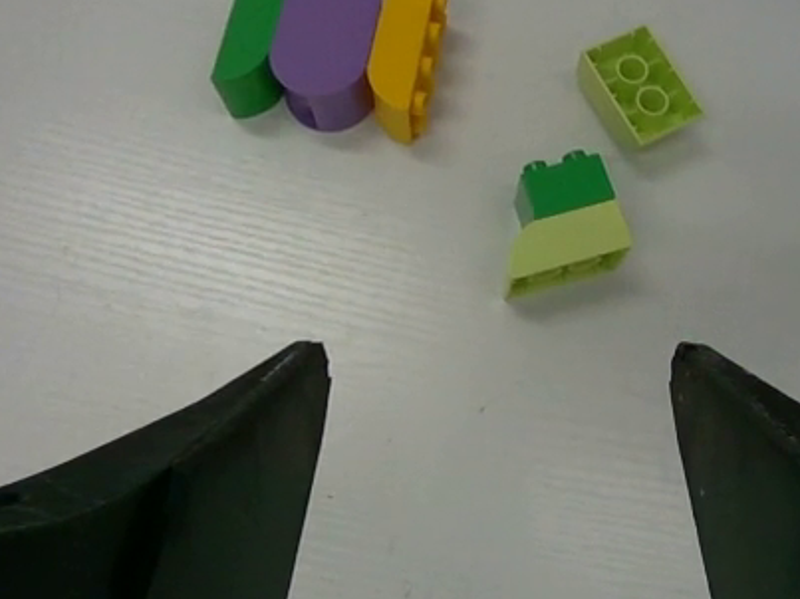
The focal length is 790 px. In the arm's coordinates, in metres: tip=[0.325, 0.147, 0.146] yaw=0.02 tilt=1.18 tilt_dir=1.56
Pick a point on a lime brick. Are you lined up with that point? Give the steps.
Lime brick: pixel (640, 88)
Spot straight below the gripper: (477, 434)
Error right in the image ≈ 0.066 m
Error up in the image ≈ 0.136 m
Image right, in the arm's axes = (cos(yaw), sin(yaw)) = (cos(0.02), sin(0.02)) = (1.000, 0.020)
Image up, in the arm's axes = (-sin(yaw), cos(yaw)) = (-0.020, 1.000)
Move = error right * image right + error up * image up = 0.066 * (1.000, 0.020) + 0.136 * (-0.020, 1.000) = (0.063, 0.137) m
Goal = tip + move = (0.325, 0.147) + (0.063, 0.137) = (0.388, 0.284) m
Distance to move = sqrt(0.063^2 + 0.137^2) = 0.151 m
Lined up (within 0.02 m)? 0.151 >= 0.02, so no
